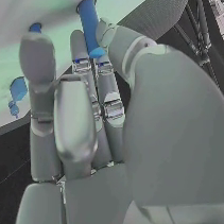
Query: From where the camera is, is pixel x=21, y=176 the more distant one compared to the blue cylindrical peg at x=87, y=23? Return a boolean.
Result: true
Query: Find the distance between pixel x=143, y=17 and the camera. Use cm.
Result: 25.6
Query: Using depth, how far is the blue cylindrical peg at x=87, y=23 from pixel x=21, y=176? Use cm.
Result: 88.6
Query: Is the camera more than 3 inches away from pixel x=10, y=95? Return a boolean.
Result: true
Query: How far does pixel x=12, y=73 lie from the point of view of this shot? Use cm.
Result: 14.6
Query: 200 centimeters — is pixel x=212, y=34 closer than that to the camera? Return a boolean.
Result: true
